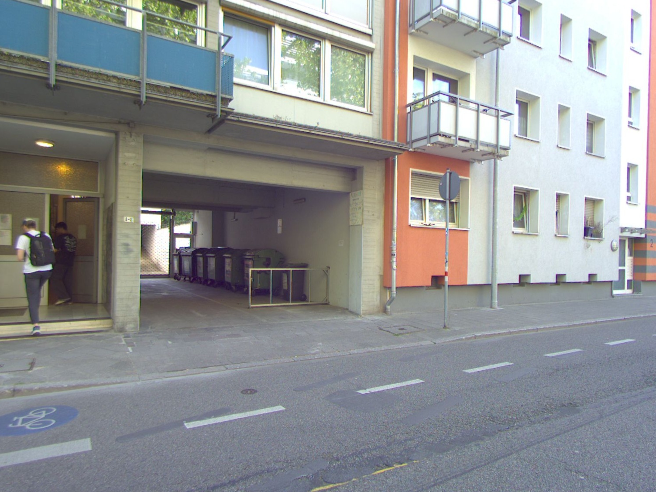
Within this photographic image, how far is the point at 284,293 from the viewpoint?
12149 mm

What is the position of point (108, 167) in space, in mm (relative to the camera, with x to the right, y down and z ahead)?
(-4096, -1411, 7913)

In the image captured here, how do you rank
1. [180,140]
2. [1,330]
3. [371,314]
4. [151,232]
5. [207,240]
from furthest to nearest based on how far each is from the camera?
[151,232]
[207,240]
[371,314]
[180,140]
[1,330]

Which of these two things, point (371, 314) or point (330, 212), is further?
point (330, 212)

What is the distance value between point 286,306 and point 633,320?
27.8ft

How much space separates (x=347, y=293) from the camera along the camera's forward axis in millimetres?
10482

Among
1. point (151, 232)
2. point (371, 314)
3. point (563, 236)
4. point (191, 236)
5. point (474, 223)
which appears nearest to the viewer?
point (371, 314)

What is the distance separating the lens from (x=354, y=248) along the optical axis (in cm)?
1025

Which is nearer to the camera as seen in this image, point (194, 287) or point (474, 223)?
point (474, 223)

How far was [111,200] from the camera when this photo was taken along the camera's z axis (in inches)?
294

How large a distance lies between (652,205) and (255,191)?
51.5 ft

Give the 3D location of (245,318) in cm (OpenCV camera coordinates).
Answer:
(-167, 143, 867)

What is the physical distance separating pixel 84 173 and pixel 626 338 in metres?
11.5

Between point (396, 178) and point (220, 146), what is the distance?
421 cm

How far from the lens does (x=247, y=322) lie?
27.4ft

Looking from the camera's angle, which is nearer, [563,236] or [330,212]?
[330,212]

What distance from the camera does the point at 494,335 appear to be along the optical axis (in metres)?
8.44

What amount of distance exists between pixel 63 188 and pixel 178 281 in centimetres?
819

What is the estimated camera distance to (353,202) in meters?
10.4

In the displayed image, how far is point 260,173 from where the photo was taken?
9300mm

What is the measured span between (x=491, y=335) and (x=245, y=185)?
885 cm

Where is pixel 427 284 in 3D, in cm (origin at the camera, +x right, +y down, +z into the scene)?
(260, 98, 1140)

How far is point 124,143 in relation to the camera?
733 cm
